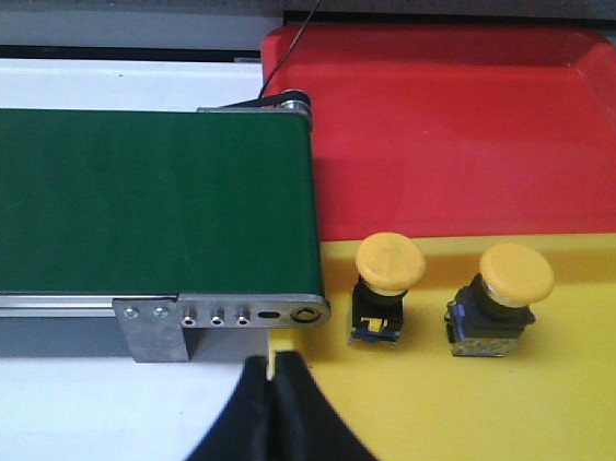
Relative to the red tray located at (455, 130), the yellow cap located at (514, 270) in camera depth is closer.
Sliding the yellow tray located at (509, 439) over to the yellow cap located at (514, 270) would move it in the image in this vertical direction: up.
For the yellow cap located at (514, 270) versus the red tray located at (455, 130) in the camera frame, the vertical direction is down.
